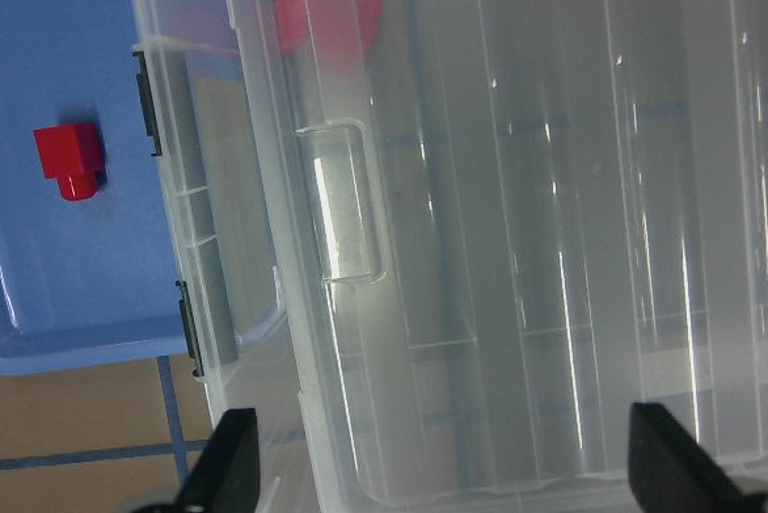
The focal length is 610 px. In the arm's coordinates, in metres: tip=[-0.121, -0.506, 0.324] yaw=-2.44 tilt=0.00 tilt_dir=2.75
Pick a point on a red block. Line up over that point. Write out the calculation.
Red block: pixel (68, 155)
Where the gripper would land: (411, 227)
Gap right in the image: about -0.249 m
Gap up in the image: about 0.063 m
Image right, in the arm's axes = (cos(yaw), sin(yaw)) = (cos(-2.44), sin(-2.44)) = (-0.764, -0.645)
Image up, in the arm's axes = (-sin(yaw), cos(yaw)) = (0.645, -0.764)
Move = gap right * image right + gap up * image up = -0.249 * (-0.764, -0.645) + 0.063 * (0.645, -0.764) = (0.231, 0.112) m
Goal = tip + move = (-0.121, -0.506) + (0.231, 0.112) = (0.110, -0.394) m
Length of the move = sqrt(0.231^2 + 0.112^2) = 0.257 m
Lined up before moving (within 0.02 m)? 0.257 >= 0.02, so no
